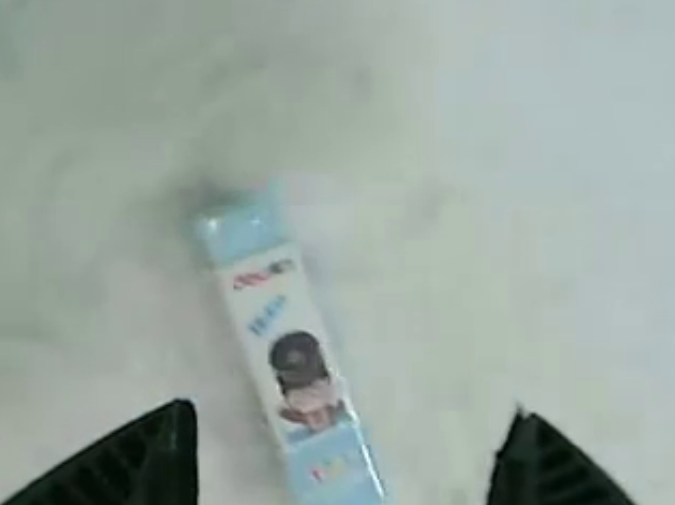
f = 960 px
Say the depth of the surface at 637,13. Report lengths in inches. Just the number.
8.1

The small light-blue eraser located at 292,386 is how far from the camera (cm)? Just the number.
17.7

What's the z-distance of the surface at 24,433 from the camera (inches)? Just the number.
7.0

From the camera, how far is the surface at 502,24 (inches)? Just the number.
7.8

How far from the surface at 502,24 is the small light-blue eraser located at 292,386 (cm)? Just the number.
8.4

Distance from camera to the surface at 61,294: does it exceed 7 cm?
yes

